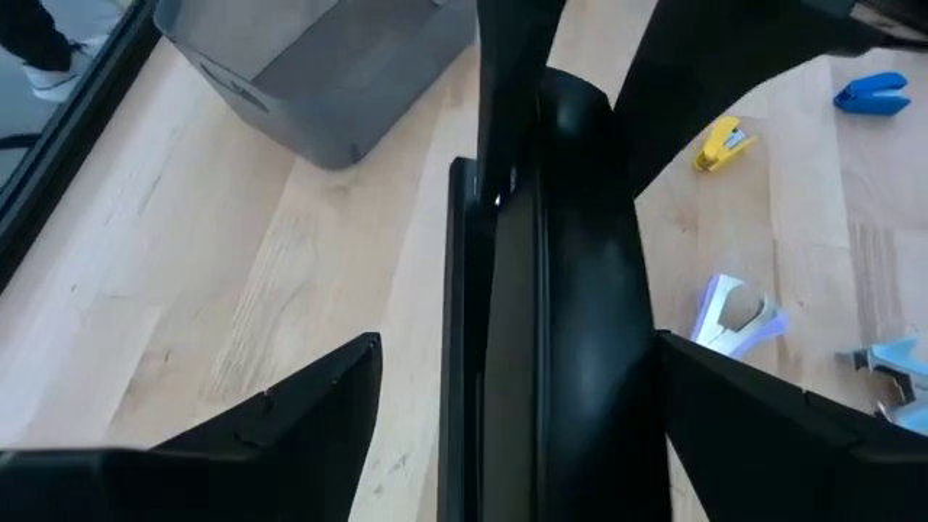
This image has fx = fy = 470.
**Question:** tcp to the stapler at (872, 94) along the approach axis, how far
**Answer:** 24.5 centimeters from the fingertips.

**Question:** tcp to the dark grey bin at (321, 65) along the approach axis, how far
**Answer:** 30.5 centimeters from the fingertips.

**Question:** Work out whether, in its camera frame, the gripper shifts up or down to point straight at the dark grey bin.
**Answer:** Move up in the image.

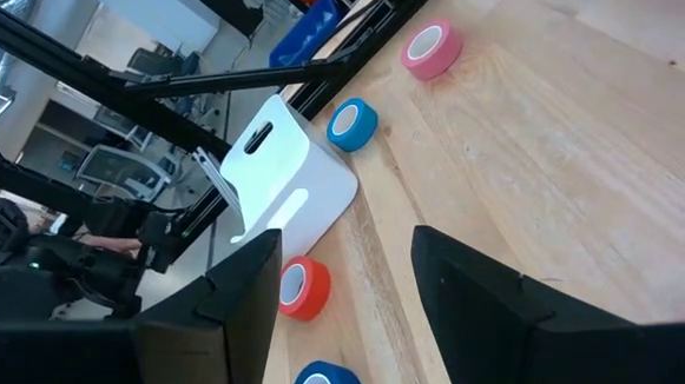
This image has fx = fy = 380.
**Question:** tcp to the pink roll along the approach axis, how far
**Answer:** 31.3 centimeters from the fingertips.

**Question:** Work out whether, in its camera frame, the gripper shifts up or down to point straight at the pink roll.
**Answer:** Move up in the image.

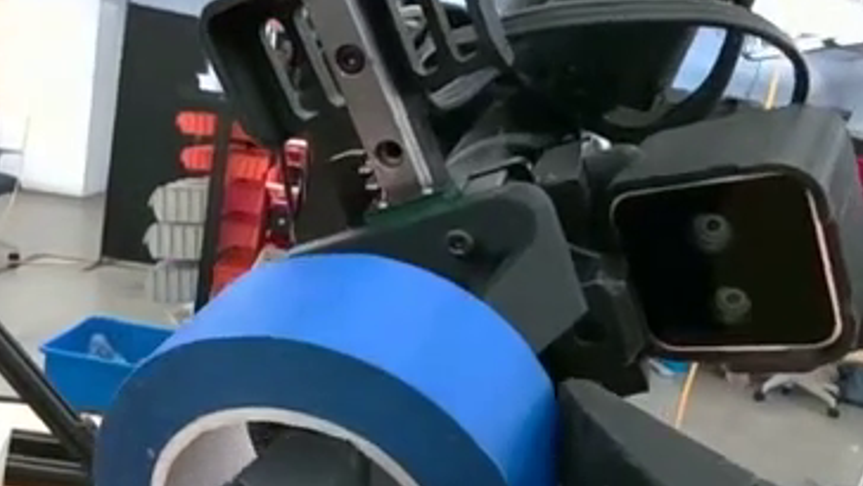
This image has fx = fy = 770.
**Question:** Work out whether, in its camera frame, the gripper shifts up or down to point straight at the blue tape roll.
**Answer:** Move up in the image.

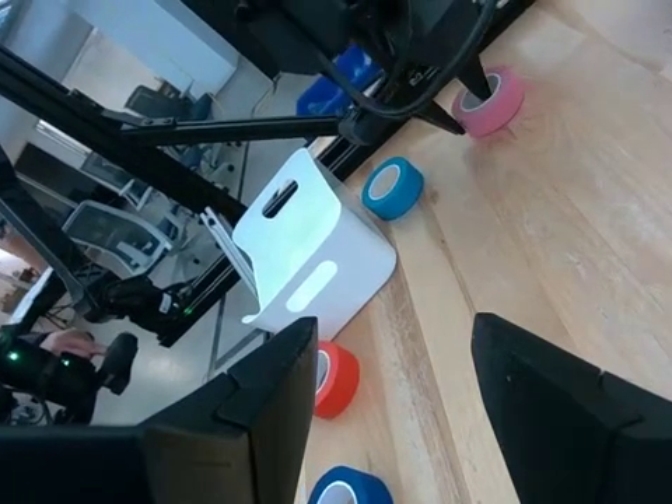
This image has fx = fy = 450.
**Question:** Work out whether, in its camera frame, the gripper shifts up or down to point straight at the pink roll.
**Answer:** Move up in the image.

